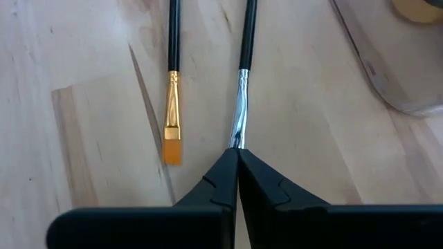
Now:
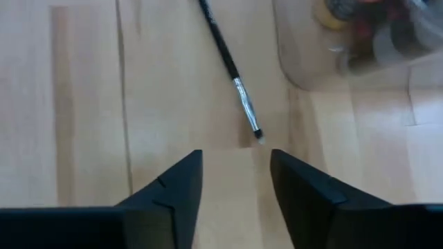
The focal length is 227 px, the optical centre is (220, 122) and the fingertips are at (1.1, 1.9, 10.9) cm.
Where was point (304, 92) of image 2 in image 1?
[416, 120]
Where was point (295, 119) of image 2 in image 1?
[418, 162]
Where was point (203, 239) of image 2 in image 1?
out of view
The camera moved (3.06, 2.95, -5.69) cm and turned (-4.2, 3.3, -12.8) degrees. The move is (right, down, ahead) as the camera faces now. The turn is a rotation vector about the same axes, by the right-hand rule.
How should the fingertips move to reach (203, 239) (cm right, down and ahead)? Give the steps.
In image 1: out of view, so can't triangulate
Depth by eye ≈ 15.5 cm
Right of the camera = (x − centre x) × depth / focal length = (203 − 220) × 15.5 / 227 = -1.2 cm
Down from the camera = (y − centre y) × depth / focal length = (239 − 122) × 15.5 / 227 = 8.0 cm
Offset = (right, down, depth) − fingertips = (-1.2, 8.0, 15.5) − (1.1, 1.9, 10.9) = (-2.3, 6.1, 4.6) cm
Between the fingers? no
